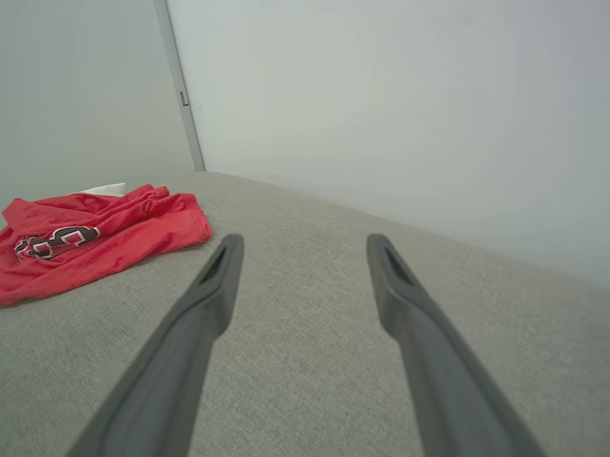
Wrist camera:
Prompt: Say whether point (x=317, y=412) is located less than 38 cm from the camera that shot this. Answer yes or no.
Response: Yes

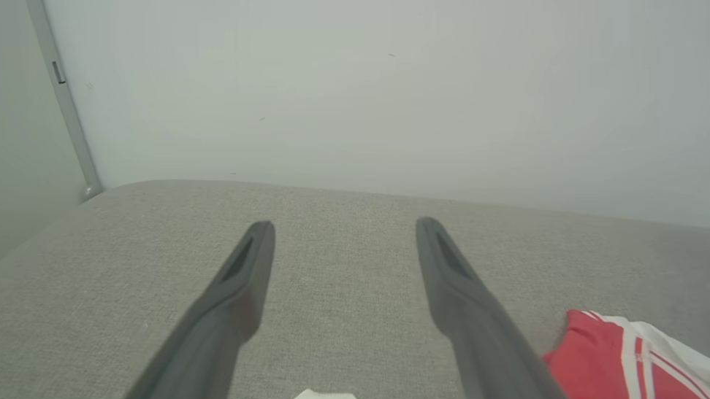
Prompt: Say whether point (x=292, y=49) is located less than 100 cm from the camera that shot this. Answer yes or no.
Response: Yes

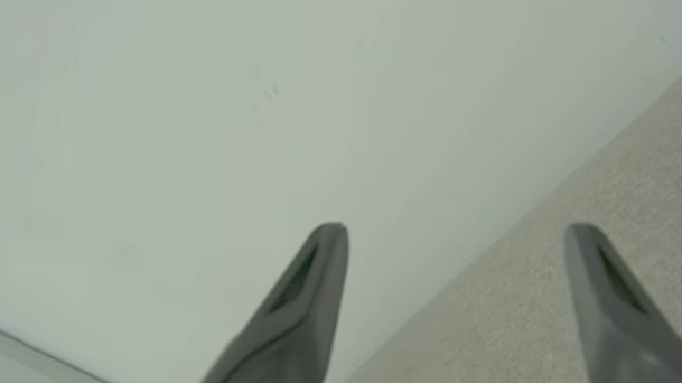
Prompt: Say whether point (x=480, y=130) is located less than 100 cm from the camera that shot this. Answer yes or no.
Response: Yes

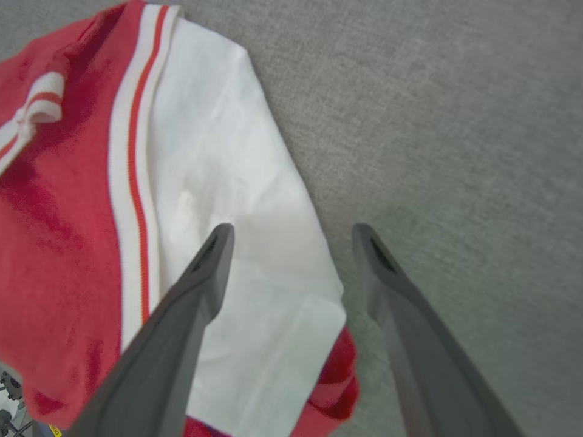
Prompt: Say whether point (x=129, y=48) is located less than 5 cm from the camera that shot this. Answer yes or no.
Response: No

